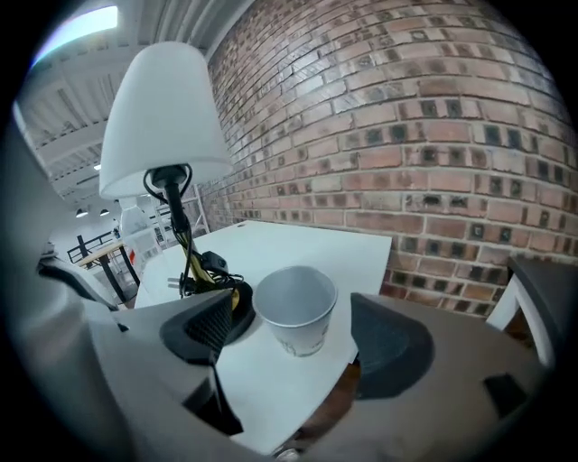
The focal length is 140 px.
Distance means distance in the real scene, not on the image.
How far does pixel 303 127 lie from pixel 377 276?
20.12 inches

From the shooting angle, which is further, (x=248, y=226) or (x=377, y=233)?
(x=248, y=226)

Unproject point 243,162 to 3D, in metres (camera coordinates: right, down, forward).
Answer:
(-0.280, -0.393, 0.737)

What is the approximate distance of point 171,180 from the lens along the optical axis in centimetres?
12.1

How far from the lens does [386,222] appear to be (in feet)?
1.156

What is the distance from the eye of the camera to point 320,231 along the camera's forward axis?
0.493 meters

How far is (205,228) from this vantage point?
1775mm

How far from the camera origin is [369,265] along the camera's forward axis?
262mm

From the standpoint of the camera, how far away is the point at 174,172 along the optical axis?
111 millimetres

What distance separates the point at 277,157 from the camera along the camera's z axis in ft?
1.804

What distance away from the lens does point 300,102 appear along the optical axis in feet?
1.275

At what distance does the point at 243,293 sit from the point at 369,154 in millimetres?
452

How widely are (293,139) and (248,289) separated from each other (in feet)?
1.706

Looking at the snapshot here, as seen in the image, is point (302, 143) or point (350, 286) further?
point (302, 143)

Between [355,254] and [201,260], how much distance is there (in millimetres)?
316

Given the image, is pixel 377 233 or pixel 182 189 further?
pixel 377 233

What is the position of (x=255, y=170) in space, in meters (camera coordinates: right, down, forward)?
(-0.190, -0.313, 0.687)

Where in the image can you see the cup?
[295, 309]
